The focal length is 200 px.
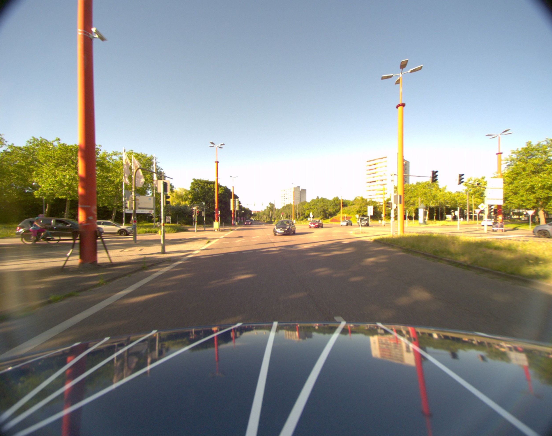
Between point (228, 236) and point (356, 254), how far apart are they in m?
14.3

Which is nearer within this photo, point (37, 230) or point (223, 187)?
point (37, 230)

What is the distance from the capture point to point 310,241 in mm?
13905

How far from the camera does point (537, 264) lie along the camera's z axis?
515 cm

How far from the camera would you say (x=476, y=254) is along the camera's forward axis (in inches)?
262

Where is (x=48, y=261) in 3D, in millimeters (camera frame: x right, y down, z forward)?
(-9555, 1813, 8426)

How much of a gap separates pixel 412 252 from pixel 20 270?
47.2 feet

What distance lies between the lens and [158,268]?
290 inches

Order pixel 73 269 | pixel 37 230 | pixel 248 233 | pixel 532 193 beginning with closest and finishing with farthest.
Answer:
1. pixel 73 269
2. pixel 37 230
3. pixel 248 233
4. pixel 532 193

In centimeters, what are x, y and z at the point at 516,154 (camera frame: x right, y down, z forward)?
(4626, -1214, 3893)

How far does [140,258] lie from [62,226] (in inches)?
481

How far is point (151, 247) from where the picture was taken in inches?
495

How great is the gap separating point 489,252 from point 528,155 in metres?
53.4

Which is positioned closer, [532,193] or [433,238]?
[433,238]

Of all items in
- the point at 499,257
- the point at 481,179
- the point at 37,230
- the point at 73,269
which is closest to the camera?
the point at 499,257

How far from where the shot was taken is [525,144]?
38.7 metres

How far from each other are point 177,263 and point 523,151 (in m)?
62.4

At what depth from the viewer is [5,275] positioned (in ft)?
20.7

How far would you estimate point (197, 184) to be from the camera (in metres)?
61.3

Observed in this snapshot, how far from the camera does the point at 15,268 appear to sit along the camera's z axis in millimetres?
7106

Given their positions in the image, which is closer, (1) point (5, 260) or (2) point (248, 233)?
(1) point (5, 260)

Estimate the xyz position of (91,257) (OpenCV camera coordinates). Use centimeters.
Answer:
(-612, 132, 665)

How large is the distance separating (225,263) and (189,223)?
165ft
